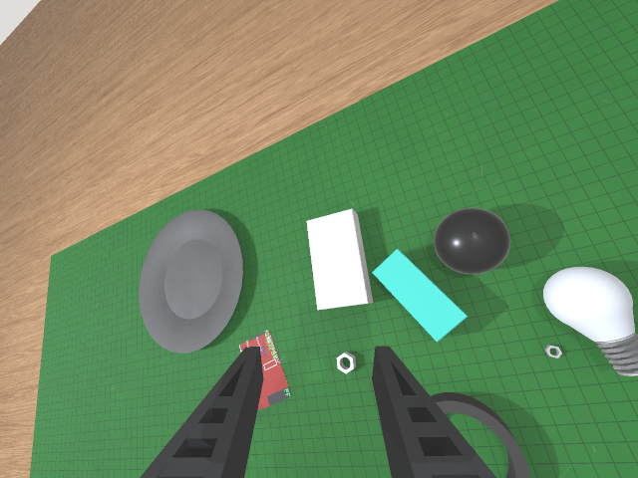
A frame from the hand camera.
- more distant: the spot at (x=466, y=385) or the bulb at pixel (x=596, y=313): spot at (x=466, y=385)
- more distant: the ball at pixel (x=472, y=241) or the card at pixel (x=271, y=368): card
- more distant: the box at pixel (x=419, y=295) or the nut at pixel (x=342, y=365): nut
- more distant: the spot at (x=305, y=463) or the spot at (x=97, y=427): spot at (x=97, y=427)
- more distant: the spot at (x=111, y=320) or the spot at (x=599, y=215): spot at (x=111, y=320)
